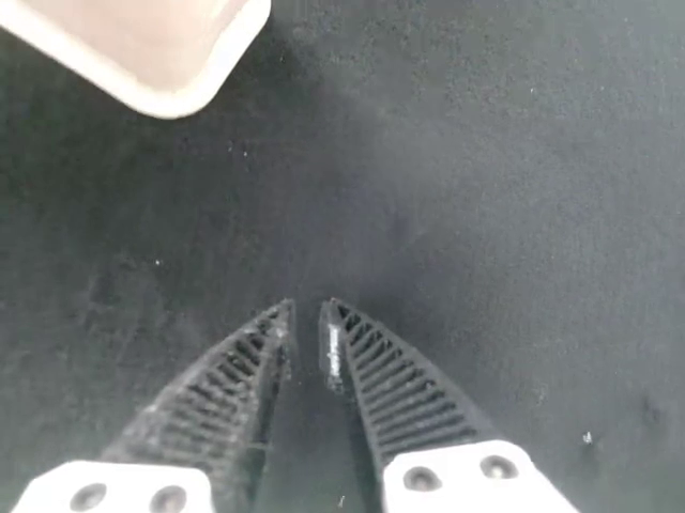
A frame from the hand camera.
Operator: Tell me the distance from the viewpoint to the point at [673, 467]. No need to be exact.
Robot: Looks like 216 millimetres.
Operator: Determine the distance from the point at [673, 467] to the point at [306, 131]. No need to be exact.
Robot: Looks like 218 millimetres.
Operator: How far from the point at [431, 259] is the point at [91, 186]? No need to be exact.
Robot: My estimate is 122 millimetres.
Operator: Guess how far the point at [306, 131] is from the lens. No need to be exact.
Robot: I'd say 181 millimetres.
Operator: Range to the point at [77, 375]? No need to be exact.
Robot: 138 millimetres.
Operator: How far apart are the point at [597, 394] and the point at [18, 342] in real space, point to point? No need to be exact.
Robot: They're about 215 millimetres apart.
